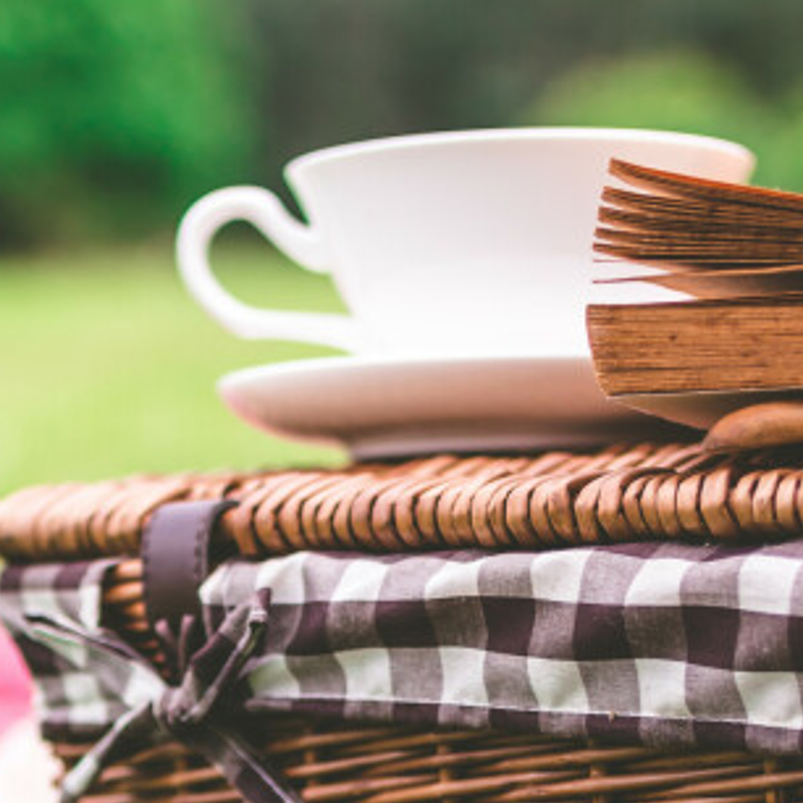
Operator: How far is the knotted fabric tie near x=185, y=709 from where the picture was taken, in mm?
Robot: 553
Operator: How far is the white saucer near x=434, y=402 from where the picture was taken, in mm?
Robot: 553
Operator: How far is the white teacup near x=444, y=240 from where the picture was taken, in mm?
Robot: 563
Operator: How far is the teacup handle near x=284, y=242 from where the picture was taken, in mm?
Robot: 620
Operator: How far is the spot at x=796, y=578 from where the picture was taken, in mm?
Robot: 469
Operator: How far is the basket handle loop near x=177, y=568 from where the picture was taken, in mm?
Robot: 556
